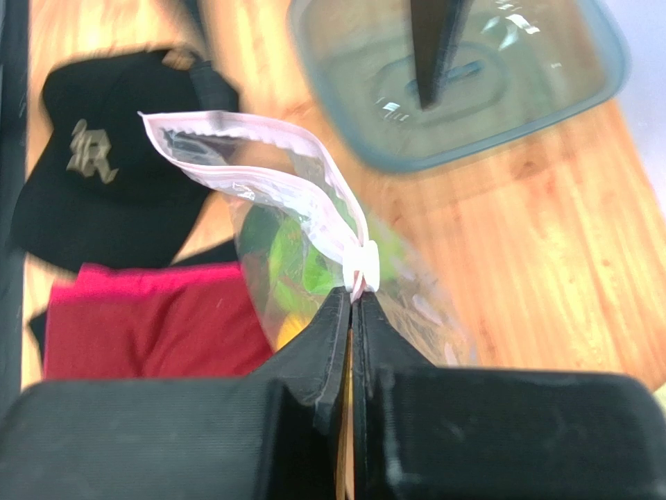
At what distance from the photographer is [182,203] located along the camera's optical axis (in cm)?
45.2

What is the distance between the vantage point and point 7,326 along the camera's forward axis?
0.43 m

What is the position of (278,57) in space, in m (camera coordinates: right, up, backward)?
(-0.065, 0.231, -0.537)

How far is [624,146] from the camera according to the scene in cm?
54.9

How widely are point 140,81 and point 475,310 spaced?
390 millimetres

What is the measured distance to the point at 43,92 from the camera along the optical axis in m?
0.41

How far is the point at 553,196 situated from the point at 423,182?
0.519ft

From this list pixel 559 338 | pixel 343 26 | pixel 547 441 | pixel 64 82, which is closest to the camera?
pixel 547 441

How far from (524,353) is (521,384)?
0.47 meters

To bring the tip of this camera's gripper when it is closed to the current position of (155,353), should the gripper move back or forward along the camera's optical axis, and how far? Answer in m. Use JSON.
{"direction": "forward", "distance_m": 0.236}

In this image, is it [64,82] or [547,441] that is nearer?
[547,441]

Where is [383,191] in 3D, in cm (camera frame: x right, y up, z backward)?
(5.8, 6.5, -49.8)

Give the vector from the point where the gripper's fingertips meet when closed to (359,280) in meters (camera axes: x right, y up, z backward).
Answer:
(0.003, 0.007, 0.011)

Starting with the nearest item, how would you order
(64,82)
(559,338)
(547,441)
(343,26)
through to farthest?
(547,441) → (64,82) → (559,338) → (343,26)

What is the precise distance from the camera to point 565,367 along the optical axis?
0.46 metres

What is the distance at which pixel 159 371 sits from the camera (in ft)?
1.26

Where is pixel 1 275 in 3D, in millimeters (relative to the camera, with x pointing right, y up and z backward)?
(-323, -25, -445)

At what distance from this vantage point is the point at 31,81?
0.50 meters

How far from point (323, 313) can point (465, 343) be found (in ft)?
1.21

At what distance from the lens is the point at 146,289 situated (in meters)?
0.40

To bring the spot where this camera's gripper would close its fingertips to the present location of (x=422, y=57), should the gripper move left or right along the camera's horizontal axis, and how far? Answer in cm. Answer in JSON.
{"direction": "right", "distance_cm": 3.3}

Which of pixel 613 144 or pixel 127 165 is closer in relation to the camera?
pixel 127 165

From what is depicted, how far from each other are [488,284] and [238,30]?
420 millimetres

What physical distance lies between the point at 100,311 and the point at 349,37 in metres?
0.42

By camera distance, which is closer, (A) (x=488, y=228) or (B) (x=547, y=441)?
(B) (x=547, y=441)

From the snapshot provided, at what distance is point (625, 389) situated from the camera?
33 millimetres

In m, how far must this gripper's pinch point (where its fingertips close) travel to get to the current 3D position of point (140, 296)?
0.30
